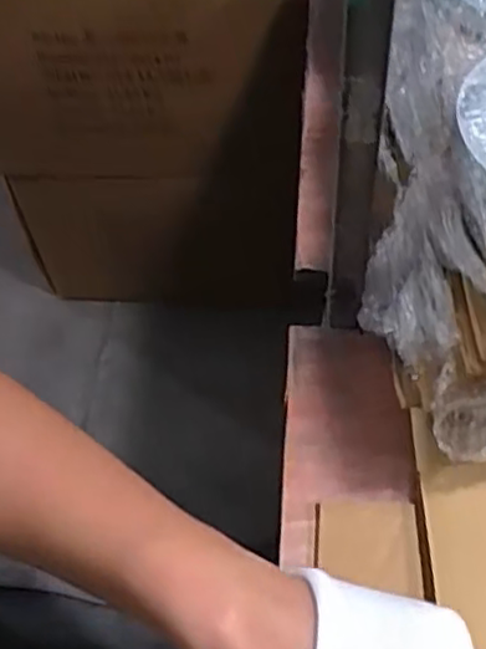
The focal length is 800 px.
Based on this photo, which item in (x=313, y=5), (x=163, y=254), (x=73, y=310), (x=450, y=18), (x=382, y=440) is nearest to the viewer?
(x=450, y=18)

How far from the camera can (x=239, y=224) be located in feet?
3.669

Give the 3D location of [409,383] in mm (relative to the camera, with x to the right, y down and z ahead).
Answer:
(96, 34, 460)

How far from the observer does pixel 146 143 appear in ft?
3.441

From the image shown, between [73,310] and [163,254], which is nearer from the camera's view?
[163,254]

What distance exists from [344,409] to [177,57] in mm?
608

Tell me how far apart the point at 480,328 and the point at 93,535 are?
7.61 inches

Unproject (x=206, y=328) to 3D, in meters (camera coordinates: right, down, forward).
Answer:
(-0.056, 0.006, 1.242)

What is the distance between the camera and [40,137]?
102.0 cm

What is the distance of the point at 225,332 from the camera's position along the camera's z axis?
1.228m

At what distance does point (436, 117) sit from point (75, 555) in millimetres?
288

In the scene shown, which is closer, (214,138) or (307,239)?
(307,239)

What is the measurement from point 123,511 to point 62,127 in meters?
0.777

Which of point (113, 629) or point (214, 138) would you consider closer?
point (113, 629)

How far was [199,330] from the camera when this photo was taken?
125.2 centimetres

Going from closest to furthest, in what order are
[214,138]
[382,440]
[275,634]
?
1. [275,634]
2. [382,440]
3. [214,138]

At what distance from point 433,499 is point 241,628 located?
172mm

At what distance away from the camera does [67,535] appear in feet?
1.085

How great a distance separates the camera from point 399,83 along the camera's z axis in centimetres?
48.5

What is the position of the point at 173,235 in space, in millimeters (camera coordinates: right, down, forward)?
(-99, -127, 1138)

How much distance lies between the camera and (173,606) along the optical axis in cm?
30.3

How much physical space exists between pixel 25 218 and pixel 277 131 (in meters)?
0.398

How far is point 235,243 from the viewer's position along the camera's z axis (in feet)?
3.763
